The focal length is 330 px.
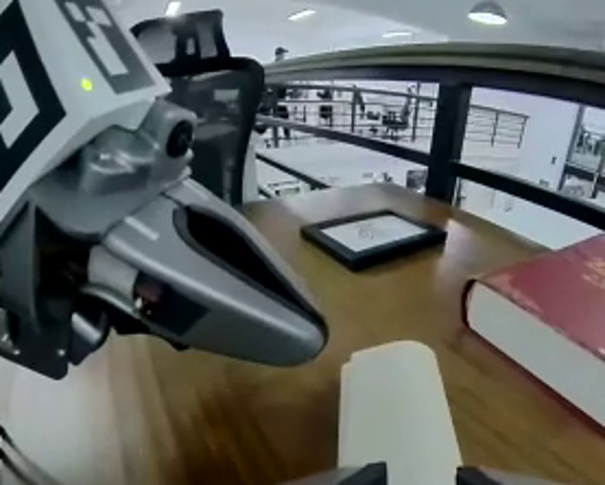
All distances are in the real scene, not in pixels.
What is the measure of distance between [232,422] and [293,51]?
5577 millimetres

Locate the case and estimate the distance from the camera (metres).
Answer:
(396, 440), 0.132 metres

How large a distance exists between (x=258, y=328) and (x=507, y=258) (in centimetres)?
33.6

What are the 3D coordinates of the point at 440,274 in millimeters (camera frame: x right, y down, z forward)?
(142, 31, 323)

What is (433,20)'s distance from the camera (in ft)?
14.371

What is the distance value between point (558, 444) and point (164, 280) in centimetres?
22.0

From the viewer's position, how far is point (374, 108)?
5095 millimetres

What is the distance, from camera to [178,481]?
15.0cm

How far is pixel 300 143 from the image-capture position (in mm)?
4284

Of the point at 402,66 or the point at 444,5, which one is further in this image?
the point at 444,5

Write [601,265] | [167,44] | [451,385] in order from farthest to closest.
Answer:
[167,44], [601,265], [451,385]

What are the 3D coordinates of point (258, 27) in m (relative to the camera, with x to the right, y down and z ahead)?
(-0.793, -3.126, 4.754)

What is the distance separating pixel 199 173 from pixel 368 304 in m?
0.834

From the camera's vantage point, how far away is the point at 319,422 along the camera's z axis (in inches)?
6.88

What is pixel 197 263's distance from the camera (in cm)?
13.8

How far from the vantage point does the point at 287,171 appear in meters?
1.370

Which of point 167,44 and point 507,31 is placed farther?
point 507,31

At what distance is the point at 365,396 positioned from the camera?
163 millimetres
